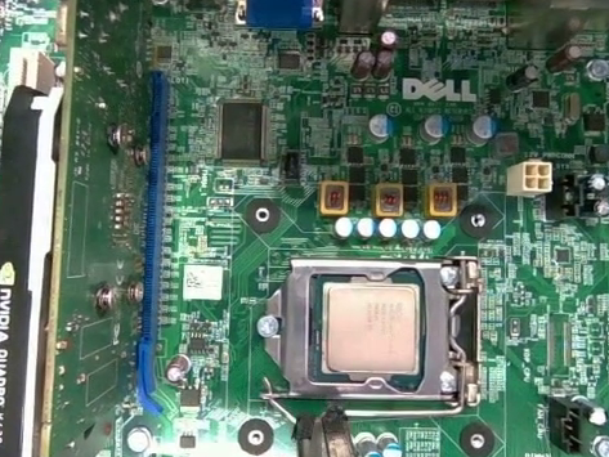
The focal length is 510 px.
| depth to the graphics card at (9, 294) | 10.3 cm. |
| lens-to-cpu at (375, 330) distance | 17.1 cm. |
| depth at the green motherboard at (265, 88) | 18.0 cm. |
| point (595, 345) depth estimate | 17.9 cm. |
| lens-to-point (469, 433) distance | 17.5 cm. |
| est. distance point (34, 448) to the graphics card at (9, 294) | 3.2 cm. |
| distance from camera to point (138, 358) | 15.9 cm. |
